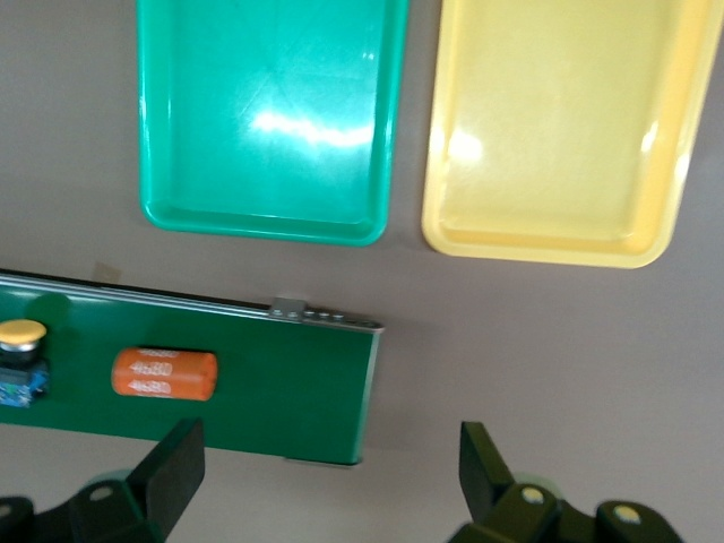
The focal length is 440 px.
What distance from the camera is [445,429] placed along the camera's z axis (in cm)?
53.0

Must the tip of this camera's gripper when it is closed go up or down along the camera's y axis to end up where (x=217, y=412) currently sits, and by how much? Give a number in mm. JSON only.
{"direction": "down", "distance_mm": 83}

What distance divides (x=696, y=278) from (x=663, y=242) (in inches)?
3.15

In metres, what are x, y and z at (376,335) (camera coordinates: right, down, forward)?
(0.011, 0.062, 0.438)

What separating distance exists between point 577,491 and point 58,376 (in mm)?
616

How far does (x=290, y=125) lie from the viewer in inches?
17.83

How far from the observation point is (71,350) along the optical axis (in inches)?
16.97

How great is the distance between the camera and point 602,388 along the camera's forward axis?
52.2cm

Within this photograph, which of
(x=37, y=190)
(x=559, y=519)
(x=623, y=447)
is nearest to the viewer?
(x=559, y=519)

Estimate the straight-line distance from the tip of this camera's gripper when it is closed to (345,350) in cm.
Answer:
27.4

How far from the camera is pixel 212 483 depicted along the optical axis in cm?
54.1

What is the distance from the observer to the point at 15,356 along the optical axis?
0.42 meters

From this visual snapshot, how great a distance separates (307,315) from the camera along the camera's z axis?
0.44 m

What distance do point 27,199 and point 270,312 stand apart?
293 millimetres

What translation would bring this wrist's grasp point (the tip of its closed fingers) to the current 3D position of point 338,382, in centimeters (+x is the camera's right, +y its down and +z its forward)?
(-1.6, 5.2, 28.1)

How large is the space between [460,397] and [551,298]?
0.514 feet

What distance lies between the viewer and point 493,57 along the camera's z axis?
44.0 cm

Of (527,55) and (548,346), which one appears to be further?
(548,346)

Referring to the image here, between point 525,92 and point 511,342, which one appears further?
point 511,342

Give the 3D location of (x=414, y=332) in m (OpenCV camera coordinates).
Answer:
(0.057, 0.067, 0.503)

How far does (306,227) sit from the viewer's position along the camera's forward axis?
466 mm

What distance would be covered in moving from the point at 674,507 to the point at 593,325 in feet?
0.93

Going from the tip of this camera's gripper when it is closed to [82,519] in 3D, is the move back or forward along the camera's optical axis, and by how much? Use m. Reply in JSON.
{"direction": "back", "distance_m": 0.066}

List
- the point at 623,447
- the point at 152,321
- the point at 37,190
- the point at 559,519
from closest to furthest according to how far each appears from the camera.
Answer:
the point at 559,519
the point at 152,321
the point at 37,190
the point at 623,447

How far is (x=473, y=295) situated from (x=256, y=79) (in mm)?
326

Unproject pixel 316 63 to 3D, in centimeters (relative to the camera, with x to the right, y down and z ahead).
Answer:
(-4.9, -21.1, 44.0)
